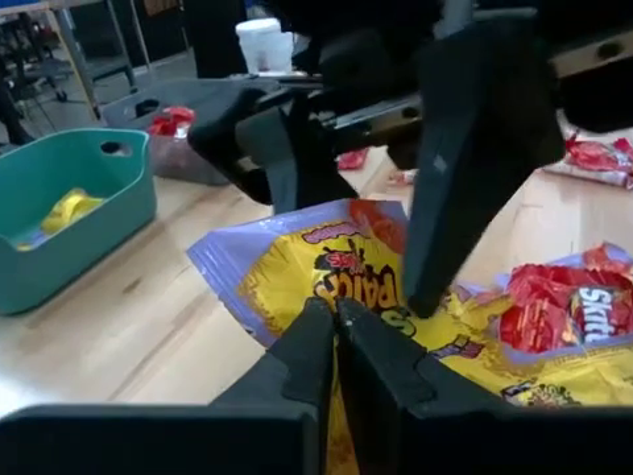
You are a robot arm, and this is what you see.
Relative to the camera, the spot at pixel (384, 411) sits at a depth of 6.6 cm.
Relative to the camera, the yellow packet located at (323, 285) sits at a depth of 11.5 cm.
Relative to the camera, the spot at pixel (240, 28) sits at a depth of 364.1 cm.
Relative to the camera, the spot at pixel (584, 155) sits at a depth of 41.1 cm.
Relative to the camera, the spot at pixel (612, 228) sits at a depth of 33.5 cm.
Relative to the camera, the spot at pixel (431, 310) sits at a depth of 11.6 cm.
